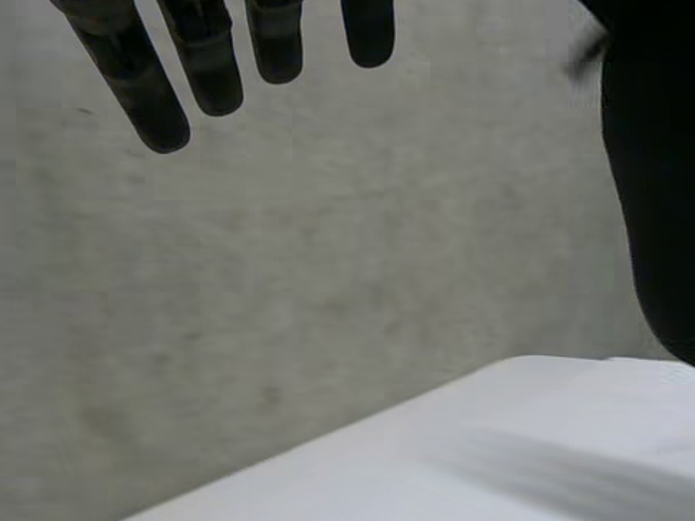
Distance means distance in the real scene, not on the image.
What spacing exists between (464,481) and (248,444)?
28.5 centimetres

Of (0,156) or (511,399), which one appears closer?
(0,156)

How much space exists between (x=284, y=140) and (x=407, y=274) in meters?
0.26

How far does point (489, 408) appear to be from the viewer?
687 millimetres

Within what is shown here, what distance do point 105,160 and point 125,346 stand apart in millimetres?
198

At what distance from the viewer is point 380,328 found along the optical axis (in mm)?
788

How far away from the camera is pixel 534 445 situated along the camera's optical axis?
0.54m

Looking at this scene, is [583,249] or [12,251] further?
[583,249]

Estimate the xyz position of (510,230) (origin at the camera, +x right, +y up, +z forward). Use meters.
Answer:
(0.275, 0.050, 0.941)

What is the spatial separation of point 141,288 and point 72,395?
0.13m

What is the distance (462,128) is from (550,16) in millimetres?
344

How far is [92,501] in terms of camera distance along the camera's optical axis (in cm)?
58.6

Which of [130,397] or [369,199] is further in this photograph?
[369,199]

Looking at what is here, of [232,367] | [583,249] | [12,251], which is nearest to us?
[12,251]

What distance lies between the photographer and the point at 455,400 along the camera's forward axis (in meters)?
0.75

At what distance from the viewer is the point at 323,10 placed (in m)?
0.78

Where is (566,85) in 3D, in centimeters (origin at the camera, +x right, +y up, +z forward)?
(41.6, 33.3, 105.2)

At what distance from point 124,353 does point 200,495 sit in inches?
6.84

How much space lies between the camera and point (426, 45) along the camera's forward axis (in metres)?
0.87

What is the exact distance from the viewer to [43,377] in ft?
1.88

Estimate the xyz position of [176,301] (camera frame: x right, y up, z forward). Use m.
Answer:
(-0.191, -0.046, 0.645)

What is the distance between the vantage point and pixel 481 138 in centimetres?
91.9

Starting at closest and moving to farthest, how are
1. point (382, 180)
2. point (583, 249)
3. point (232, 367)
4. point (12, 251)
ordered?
point (12, 251), point (232, 367), point (382, 180), point (583, 249)
